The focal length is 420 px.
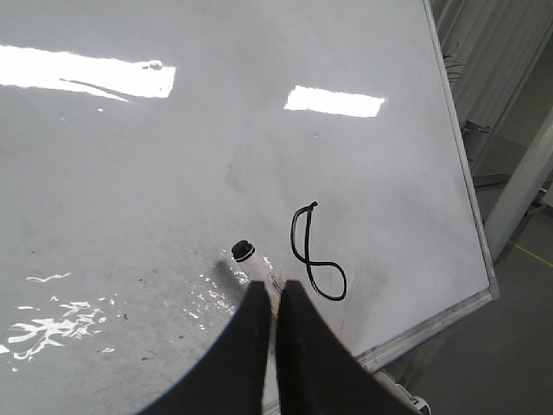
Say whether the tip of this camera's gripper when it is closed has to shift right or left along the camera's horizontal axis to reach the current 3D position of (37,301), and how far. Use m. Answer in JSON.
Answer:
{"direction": "left", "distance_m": 0.120}

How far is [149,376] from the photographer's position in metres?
0.249

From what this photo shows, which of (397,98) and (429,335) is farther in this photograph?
(397,98)

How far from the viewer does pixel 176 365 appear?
10.31 inches

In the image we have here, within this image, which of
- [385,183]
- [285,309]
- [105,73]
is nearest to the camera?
[285,309]

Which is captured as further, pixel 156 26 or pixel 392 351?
pixel 392 351

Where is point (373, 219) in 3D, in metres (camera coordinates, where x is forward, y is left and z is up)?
(0.445, -0.101, -0.030)

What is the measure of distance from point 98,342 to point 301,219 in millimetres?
188

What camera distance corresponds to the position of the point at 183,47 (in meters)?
0.312

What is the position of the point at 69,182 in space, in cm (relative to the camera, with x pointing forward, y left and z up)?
(23.9, 11.5, 0.4)

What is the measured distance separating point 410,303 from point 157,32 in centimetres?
37.1

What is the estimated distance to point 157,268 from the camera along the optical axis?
0.871ft

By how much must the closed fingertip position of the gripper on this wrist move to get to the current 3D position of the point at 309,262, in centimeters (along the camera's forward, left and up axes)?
(24.7, -2.8, -2.9)

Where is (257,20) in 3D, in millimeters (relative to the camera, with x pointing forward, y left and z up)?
(375, 18, 149)

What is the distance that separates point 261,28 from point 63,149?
8.28 inches

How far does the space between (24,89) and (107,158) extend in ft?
0.181

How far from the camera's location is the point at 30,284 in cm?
21.6

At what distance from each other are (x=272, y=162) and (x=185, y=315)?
143 mm

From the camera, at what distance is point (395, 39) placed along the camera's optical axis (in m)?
0.563

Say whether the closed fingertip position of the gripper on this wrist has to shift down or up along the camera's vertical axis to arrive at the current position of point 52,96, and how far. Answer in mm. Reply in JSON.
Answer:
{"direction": "up", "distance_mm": 85}

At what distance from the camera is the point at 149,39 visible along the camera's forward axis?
29.1 cm

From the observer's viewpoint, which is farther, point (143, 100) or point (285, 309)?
point (143, 100)

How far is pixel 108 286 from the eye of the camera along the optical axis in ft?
0.796

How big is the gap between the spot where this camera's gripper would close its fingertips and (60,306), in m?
0.158

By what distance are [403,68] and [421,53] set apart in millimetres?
71

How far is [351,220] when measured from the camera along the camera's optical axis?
1.368 ft

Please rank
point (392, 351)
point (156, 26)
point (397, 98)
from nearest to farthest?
point (156, 26) < point (392, 351) < point (397, 98)
